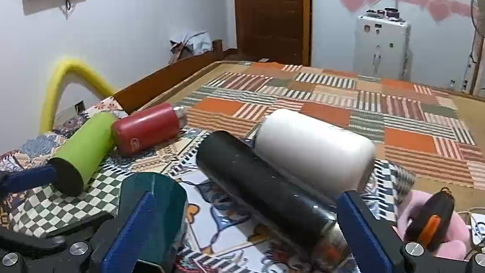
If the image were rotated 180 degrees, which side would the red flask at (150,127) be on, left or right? Right
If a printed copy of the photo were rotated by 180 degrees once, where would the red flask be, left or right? Right
